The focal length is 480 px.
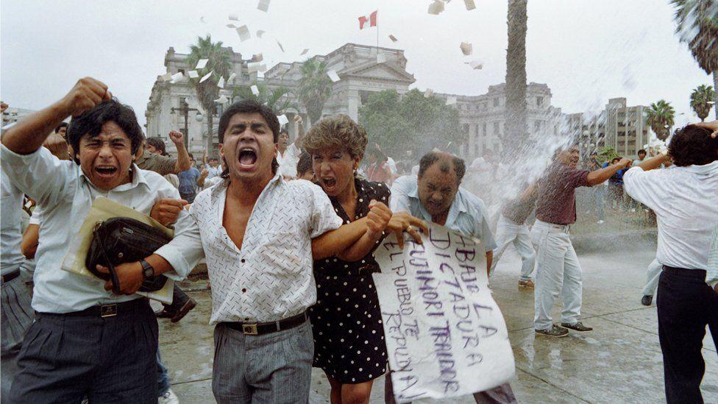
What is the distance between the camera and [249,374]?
188 centimetres

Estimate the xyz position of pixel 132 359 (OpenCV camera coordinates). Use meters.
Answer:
(-0.94, 0.65, 2.01)

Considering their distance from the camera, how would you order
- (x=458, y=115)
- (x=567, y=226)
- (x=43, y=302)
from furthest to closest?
(x=458, y=115) > (x=567, y=226) > (x=43, y=302)

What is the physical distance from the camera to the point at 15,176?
1.76 metres

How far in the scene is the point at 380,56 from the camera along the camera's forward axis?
8.06 meters

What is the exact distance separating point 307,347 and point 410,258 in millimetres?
577

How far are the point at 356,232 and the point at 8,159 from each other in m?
1.27

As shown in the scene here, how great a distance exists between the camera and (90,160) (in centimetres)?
198

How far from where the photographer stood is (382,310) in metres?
2.10

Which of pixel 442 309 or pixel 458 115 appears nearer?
pixel 442 309

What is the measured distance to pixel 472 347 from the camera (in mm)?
2039

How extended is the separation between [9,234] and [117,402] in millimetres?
1188

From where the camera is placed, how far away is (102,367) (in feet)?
6.31

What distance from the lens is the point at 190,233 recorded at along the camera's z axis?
2055 mm

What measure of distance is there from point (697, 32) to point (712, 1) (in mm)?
1659

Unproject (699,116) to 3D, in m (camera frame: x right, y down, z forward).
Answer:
(18.40, -4.61, 26.12)

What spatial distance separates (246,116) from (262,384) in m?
1.09

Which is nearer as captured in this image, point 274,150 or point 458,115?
point 274,150

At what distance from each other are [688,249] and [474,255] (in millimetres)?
1572

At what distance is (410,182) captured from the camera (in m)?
2.75

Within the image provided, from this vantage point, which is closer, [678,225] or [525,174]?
[678,225]

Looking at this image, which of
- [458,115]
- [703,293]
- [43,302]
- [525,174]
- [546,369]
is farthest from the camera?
[458,115]

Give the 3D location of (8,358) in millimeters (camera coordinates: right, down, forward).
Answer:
(-1874, 838, 2582)
